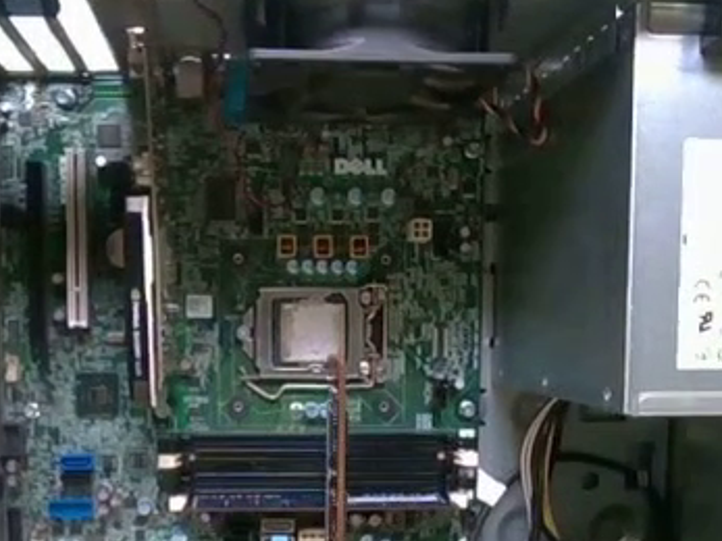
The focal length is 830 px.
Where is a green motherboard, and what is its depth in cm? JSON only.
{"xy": [319, 240], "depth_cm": 41.1}
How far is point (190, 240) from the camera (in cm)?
41.4
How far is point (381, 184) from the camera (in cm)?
41.4
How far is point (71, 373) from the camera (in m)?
0.42
